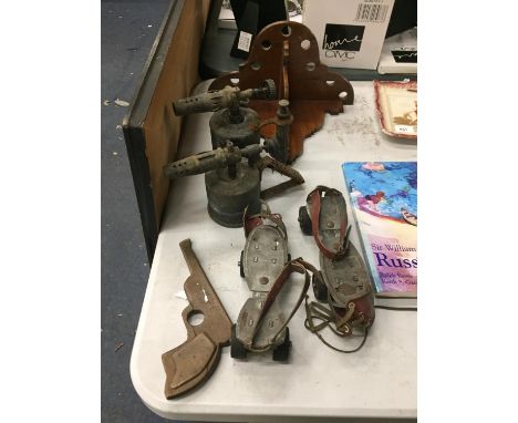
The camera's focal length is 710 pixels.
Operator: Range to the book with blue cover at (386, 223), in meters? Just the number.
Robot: 1.118
